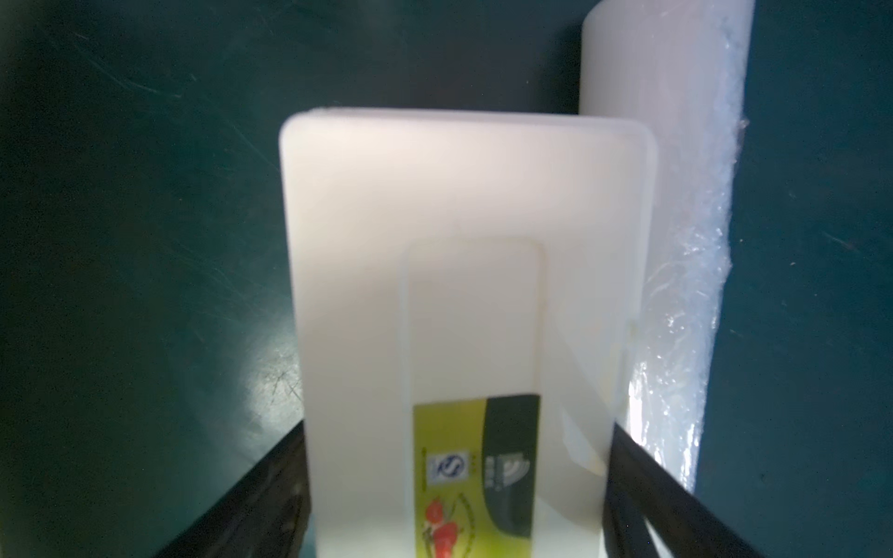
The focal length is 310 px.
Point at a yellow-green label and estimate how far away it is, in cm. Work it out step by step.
Position in the image: (472, 438)
Edge pixels: (414, 476), (534, 476)
Apparent size = 534 − 414 = 120 px
True size ≈ 3.0 cm
Depth = focal length × true size ÷ apparent size = 310 × 3.0 ÷ 120 = 7.8 cm
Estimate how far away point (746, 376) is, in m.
0.184
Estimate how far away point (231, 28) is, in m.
0.131
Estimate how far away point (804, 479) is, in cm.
20.0
